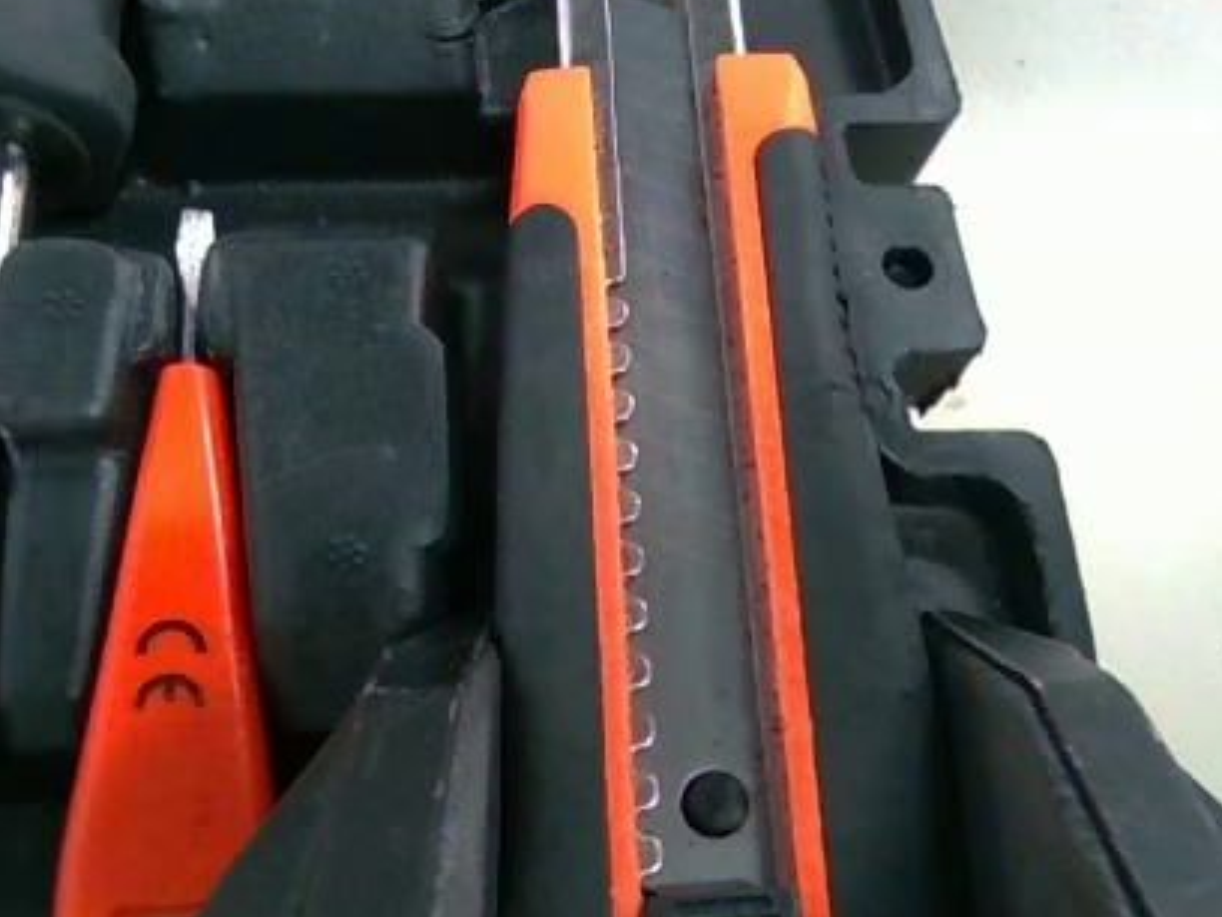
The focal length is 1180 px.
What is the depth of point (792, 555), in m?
0.091
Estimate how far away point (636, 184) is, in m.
0.102
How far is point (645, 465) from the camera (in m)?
0.094
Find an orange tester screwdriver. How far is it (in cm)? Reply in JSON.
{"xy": [175, 774], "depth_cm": 8.8}
